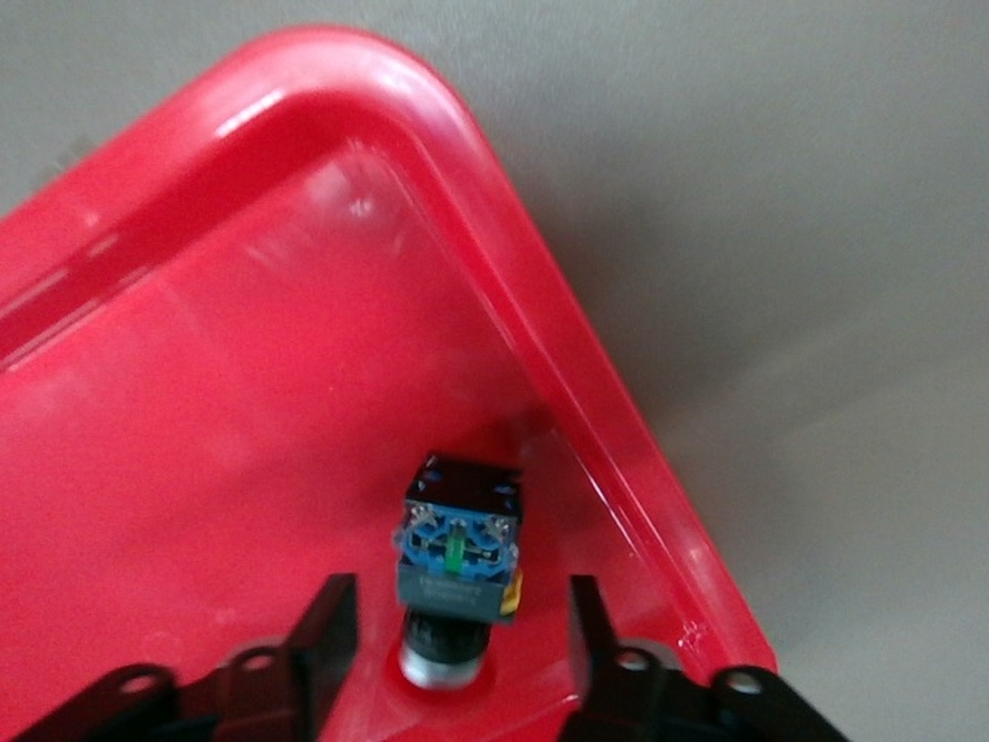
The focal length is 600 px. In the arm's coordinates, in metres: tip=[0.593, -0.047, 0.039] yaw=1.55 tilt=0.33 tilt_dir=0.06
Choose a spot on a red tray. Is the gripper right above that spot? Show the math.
Red tray: at (294, 289)
Where the gripper would land: (463, 558)
Gap right in the picture ≈ -0.049 m
Gap up in the picture ≈ 0.075 m
Picture right, in the arm's axes = (cos(yaw), sin(yaw)) = (cos(1.55), sin(1.55)) = (0.021, 1.000)
Picture up, in the arm's axes = (-sin(yaw), cos(yaw)) = (-1.000, 0.021)
Move = gap right × picture right + gap up × picture up = -0.049 × (0.021, 1.000) + 0.075 × (-1.000, 0.021) = (-0.076, -0.047) m
New position = tip + move = (0.593, -0.047) + (-0.076, -0.047) = (0.517, -0.094) m
Distance to move = √((-0.076)² + (-0.047)²) = 0.089 m
Lined up (within 0.02 m)? 0.089 ≥ 0.02, so no
